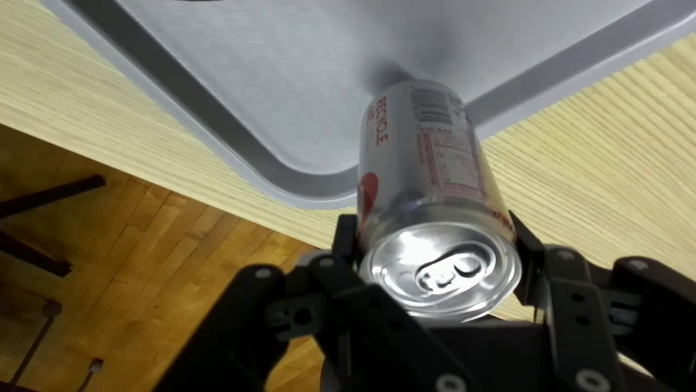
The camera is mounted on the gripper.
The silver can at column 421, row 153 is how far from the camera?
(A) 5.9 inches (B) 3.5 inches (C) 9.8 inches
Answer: A
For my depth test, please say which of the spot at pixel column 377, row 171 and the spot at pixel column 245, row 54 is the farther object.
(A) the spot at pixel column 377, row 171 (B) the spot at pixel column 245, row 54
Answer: B
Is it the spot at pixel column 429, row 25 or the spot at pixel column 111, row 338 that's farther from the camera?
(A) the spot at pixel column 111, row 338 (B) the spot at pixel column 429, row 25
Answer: A
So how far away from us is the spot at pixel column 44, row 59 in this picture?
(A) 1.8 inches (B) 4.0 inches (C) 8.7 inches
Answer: C
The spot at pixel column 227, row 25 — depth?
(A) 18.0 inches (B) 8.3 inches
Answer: B
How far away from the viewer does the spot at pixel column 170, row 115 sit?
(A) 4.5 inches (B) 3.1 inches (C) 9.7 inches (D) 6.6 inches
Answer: C
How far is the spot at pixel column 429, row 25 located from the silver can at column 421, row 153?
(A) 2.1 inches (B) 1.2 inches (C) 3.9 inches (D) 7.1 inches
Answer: C
